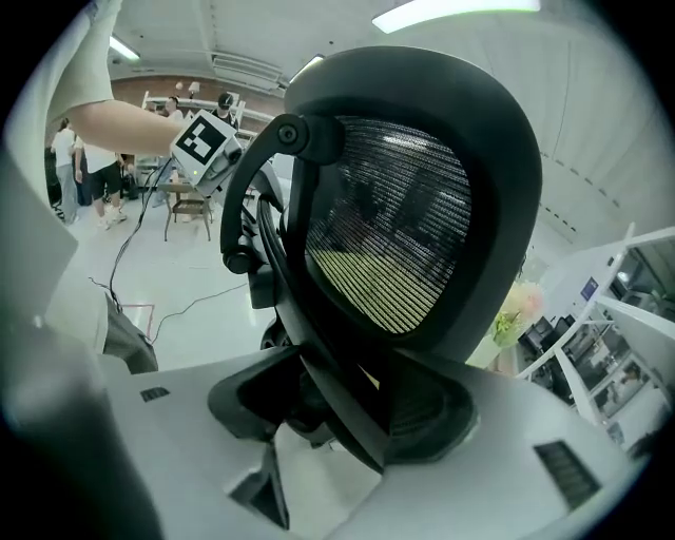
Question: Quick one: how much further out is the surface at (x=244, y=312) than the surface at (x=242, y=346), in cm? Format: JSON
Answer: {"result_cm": 23.6}

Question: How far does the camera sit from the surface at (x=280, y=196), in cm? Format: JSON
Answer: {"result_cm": 27.3}

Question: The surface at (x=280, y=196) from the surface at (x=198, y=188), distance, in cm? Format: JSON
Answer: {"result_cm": 14.0}

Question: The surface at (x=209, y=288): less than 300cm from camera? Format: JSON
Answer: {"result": true}

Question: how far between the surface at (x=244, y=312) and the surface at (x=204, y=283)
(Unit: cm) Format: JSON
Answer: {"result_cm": 48.1}

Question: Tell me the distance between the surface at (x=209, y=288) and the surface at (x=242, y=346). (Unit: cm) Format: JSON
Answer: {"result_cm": 62.5}

